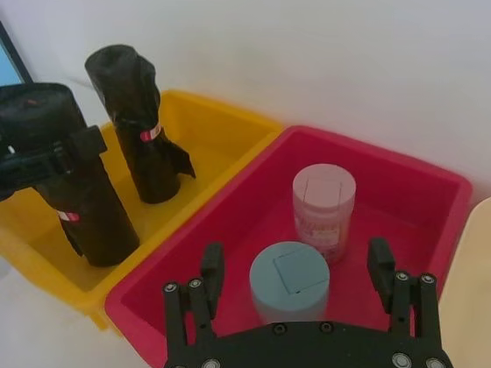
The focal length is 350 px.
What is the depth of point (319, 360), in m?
0.100
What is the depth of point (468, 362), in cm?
24.8
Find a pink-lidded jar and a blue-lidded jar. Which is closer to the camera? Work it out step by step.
Pink-lidded jar: at (324, 195), depth ≈ 26.3 cm
Blue-lidded jar: at (289, 280), depth ≈ 20.7 cm
Compare the depths: 20.7 < 26.3
Closer: blue-lidded jar
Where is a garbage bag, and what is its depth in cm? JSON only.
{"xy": [83, 201], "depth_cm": 25.9}
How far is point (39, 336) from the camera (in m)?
0.275
